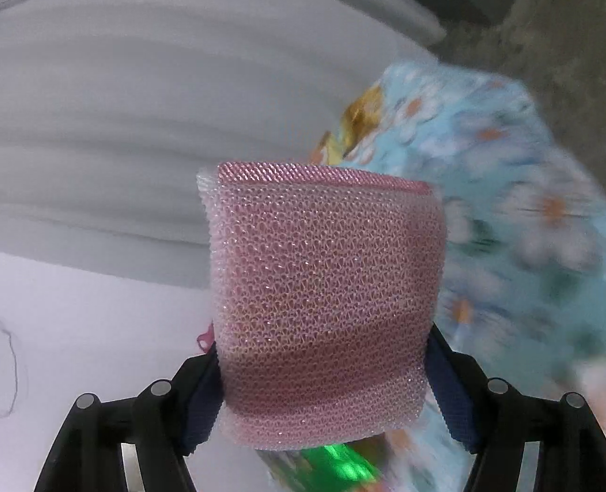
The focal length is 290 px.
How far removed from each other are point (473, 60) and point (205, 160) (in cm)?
114.5

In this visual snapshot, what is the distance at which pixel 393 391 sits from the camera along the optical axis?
9.7 cm

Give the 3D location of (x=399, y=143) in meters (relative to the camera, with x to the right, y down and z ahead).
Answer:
(0.101, -0.111, 0.288)

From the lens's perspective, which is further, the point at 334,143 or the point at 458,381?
the point at 334,143

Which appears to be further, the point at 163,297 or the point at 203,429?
the point at 163,297

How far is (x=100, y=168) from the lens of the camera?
3.647 feet

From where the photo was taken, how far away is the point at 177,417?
0.213 feet

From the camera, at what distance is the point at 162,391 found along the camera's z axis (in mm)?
72

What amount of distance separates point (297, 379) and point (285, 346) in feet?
0.042

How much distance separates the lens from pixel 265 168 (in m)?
0.087

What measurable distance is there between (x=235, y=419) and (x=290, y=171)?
0.086m

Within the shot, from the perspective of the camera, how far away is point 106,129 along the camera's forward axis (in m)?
0.995

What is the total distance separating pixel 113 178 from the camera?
3.834 ft

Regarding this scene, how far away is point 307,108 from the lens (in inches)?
44.22

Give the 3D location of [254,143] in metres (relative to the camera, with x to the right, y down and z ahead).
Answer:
(-0.217, -0.451, 1.222)

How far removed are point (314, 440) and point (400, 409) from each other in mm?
37

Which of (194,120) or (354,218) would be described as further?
(194,120)

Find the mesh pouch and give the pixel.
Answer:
(324, 300)
